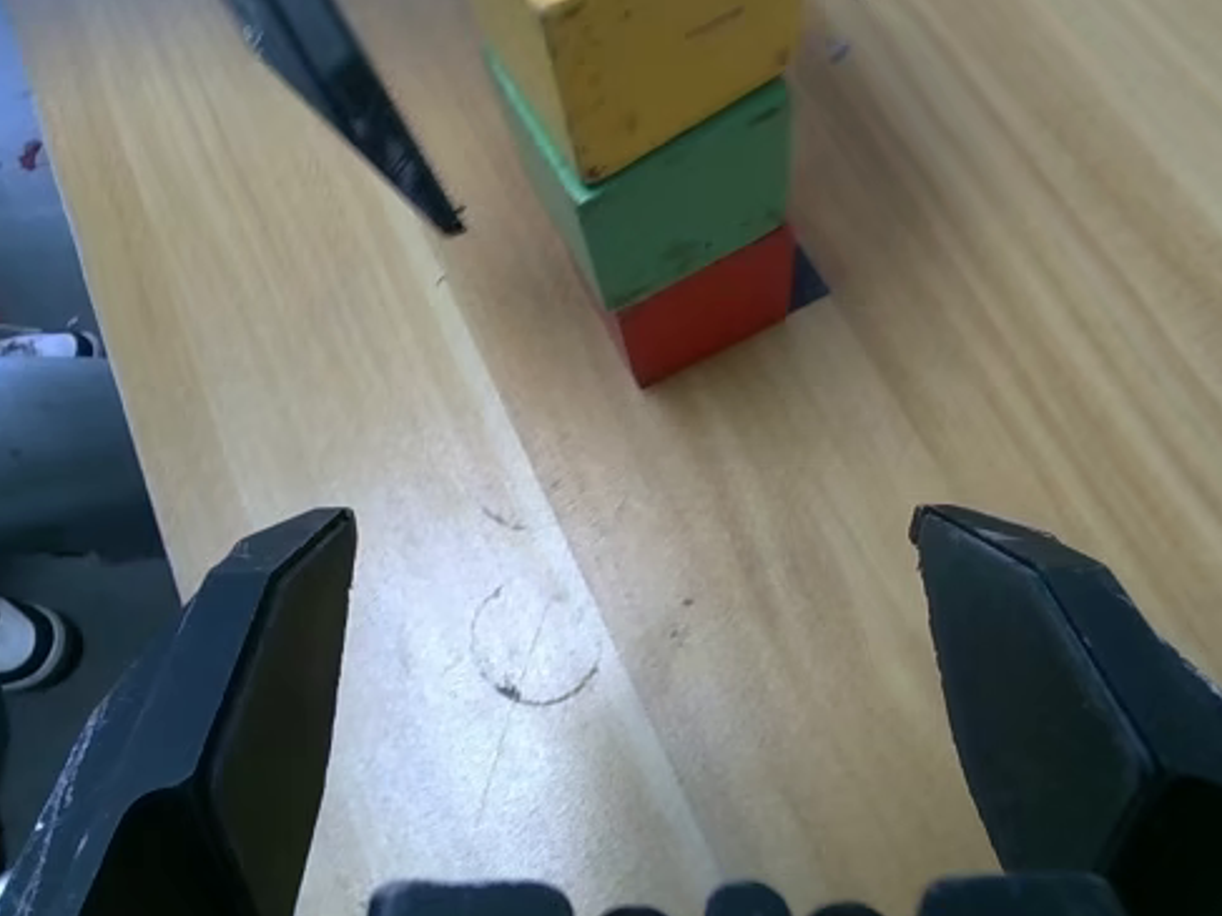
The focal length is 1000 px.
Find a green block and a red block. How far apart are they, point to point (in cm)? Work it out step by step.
Green block: at (683, 184), depth ≈ 16.7 cm
Red block: at (718, 307), depth ≈ 21.1 cm
Gap in the image plane ≈ 1.9 cm
Depth gap = 21.1 - 16.7 = 4.4 cm
Distance = sqrt(gap in the image plane^2 + depth gap^2) = sqrt(1.9^2 + 4.4^2) = 4.8 cm
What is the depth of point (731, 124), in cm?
15.8
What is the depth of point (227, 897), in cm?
8.3
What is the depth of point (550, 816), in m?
0.206
